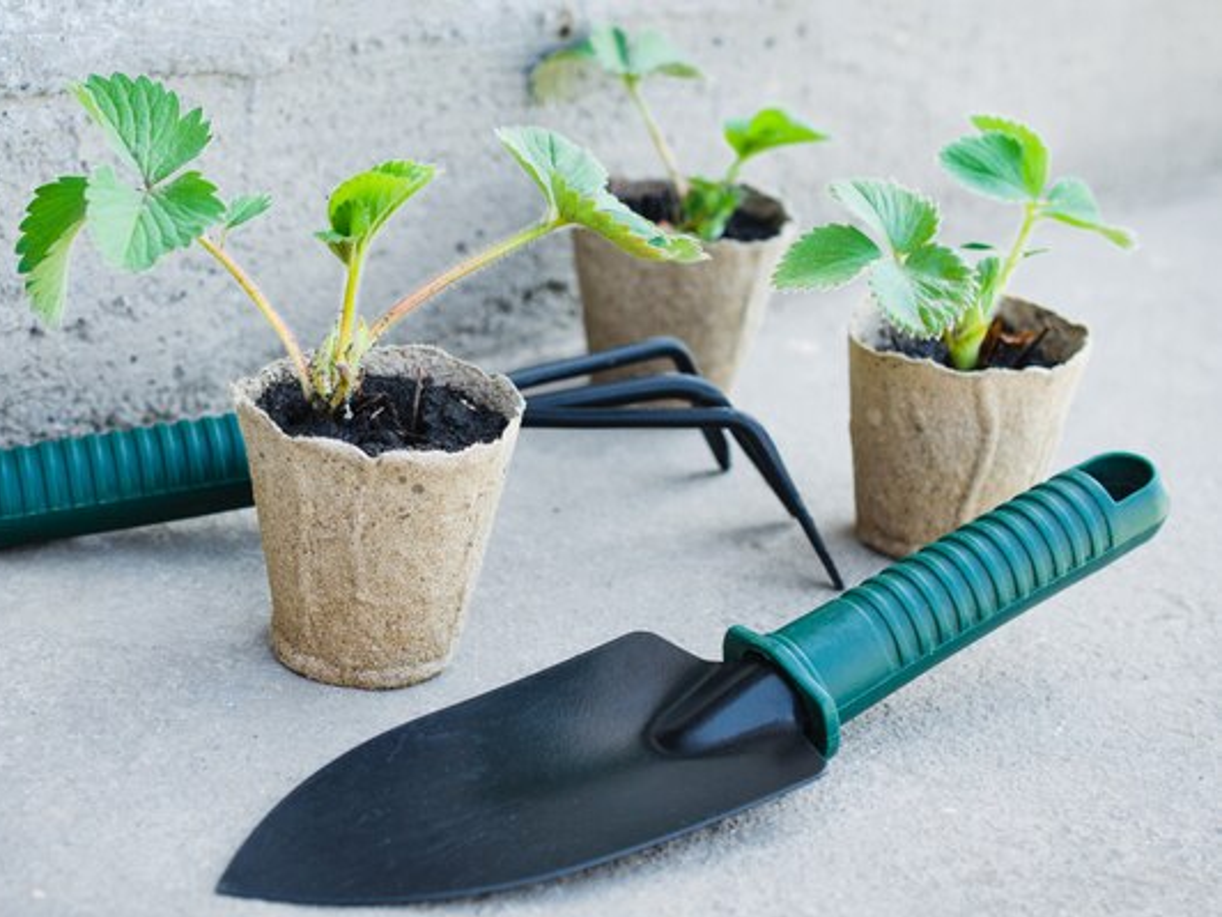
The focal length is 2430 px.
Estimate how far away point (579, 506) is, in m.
0.779
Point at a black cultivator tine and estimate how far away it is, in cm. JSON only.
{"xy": [701, 419], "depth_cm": 72.3}
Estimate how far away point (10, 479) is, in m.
0.703
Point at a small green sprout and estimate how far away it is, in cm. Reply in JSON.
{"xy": [347, 233], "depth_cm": 64.2}
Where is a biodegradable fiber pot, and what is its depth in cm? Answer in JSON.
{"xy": [373, 532], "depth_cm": 64.0}
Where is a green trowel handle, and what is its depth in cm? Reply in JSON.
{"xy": [958, 587], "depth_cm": 65.4}
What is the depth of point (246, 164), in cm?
77.3
